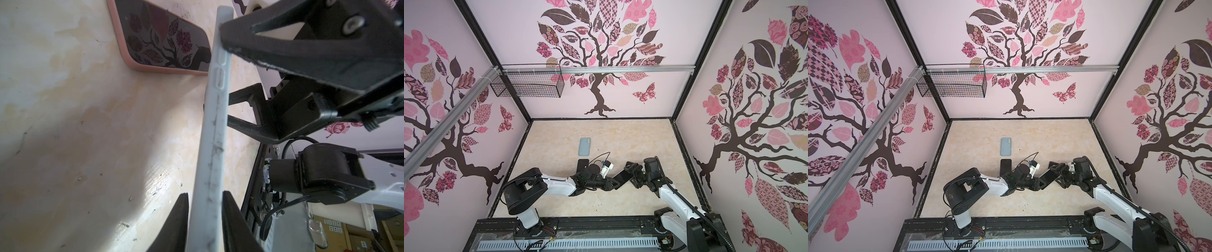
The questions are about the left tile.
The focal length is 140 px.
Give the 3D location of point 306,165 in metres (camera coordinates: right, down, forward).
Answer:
(0.189, 0.067, 0.257)

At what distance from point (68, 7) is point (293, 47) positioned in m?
0.162

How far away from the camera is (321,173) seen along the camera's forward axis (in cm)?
23.0

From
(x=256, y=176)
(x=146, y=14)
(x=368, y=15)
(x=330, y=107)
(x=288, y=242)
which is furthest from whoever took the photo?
(x=288, y=242)

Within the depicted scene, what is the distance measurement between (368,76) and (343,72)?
1.0 centimetres

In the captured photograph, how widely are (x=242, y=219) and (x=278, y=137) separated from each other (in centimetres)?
9.8

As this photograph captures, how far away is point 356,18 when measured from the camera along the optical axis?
6.7 cm

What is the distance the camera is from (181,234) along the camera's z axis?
6.7 cm

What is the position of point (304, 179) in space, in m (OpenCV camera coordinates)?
(0.185, 0.089, 0.256)

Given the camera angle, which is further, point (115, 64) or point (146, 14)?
point (146, 14)

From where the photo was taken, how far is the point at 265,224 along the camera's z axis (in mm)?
258

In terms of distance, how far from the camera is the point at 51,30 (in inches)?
3.93

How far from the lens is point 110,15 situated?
13.2 cm

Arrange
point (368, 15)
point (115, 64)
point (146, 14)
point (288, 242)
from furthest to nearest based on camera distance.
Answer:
point (288, 242), point (146, 14), point (115, 64), point (368, 15)

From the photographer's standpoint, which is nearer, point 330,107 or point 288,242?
point 330,107

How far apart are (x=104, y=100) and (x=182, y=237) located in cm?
11.0

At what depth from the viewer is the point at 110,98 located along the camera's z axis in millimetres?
121

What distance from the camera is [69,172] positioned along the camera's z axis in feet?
0.317

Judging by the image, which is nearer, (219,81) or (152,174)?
(219,81)

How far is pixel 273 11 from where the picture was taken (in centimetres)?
7.5

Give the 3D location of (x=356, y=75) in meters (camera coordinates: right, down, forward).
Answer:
(0.070, -0.021, 0.062)

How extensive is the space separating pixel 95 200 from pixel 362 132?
70.7cm

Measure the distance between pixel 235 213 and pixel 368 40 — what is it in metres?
0.096
